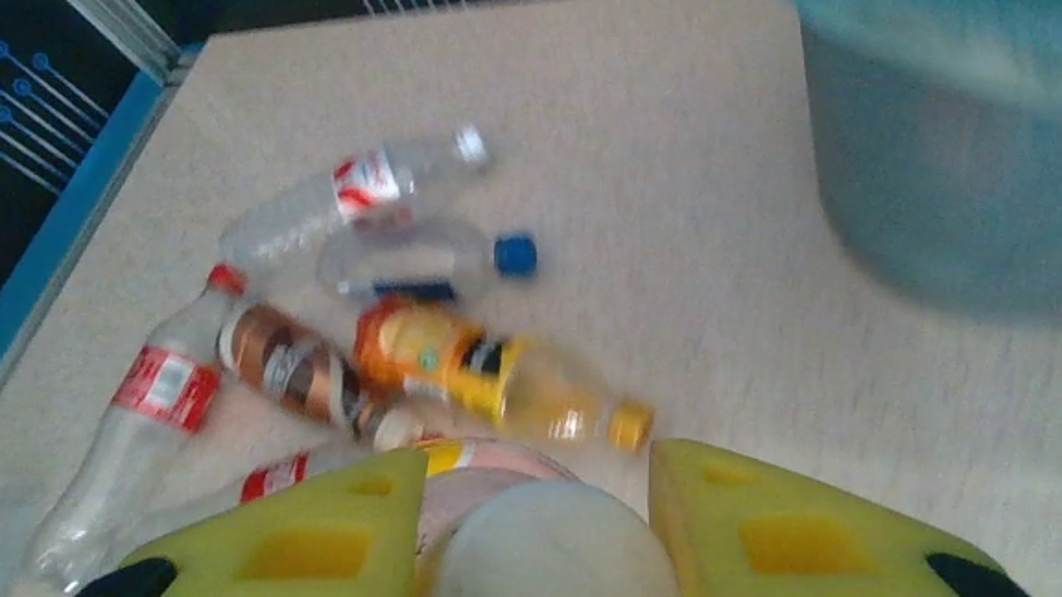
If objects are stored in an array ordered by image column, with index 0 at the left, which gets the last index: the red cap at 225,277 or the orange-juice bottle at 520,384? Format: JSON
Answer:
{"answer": "the orange-juice bottle"}
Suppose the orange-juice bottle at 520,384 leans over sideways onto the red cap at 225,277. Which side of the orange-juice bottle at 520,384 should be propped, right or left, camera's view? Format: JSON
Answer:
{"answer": "left"}
